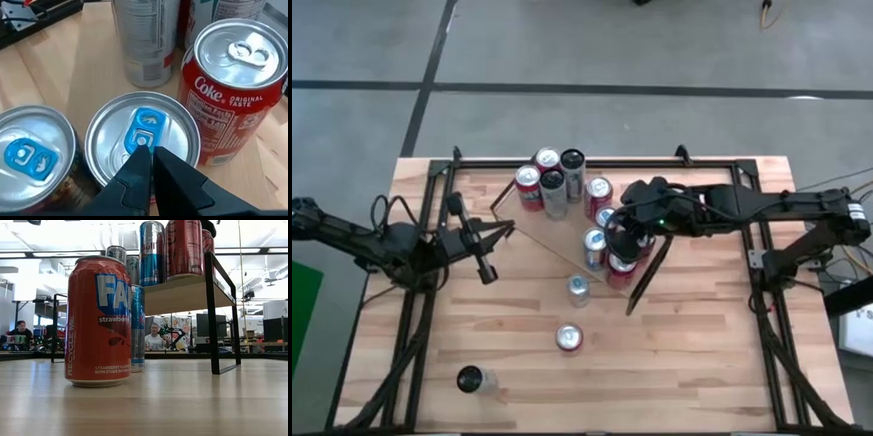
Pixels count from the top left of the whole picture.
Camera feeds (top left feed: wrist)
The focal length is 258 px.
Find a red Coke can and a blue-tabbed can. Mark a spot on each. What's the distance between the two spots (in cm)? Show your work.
Red Coke can: pixel (236, 94), depth ≈ 14.1 cm
Blue-tabbed can: pixel (141, 137), depth ≈ 12.4 cm
Gap in the image plane ≈ 5.8 cm
Depth gap = 14.1 − 12.4 = 1.7 cm
Total distance = √(gap in the image plane² + depth gap²) = √(5.8² + 1.7²) = 6.0 cm
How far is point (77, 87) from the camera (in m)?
0.299
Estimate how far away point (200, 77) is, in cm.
14.9
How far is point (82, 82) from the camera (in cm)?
30.2
